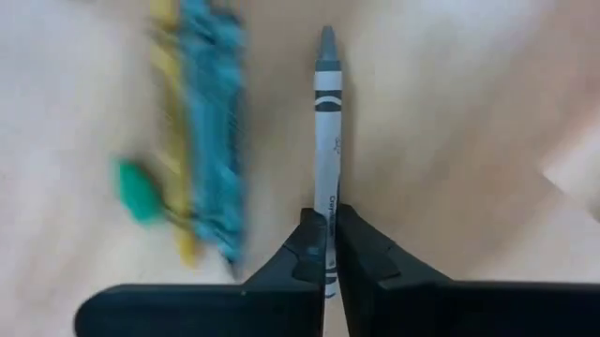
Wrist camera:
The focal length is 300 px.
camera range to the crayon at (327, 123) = 90 millimeters.
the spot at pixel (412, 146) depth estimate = 97 millimeters.
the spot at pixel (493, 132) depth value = 94 millimeters.
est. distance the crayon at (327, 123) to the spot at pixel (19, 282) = 138 millimeters.
